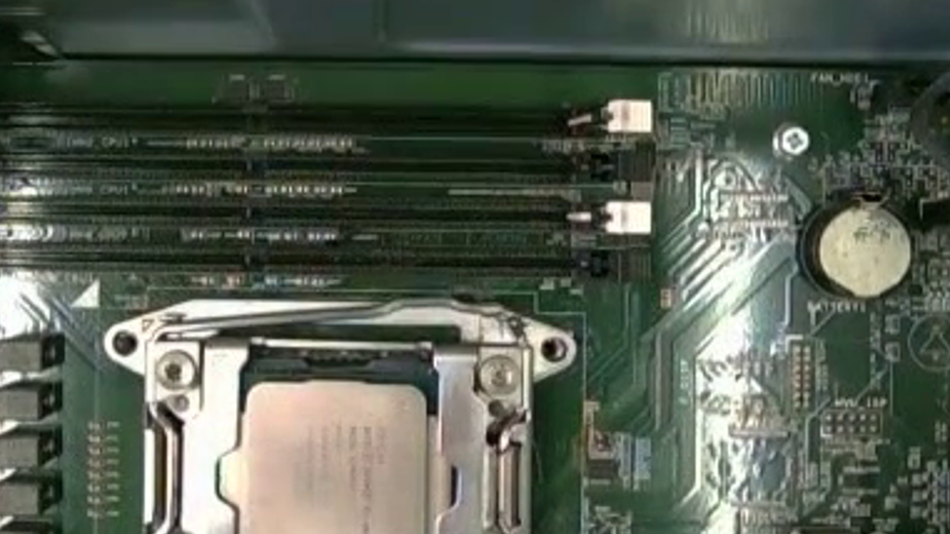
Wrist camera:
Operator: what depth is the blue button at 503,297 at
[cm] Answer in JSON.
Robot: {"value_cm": null}
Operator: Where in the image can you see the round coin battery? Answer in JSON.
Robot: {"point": [863, 248]}
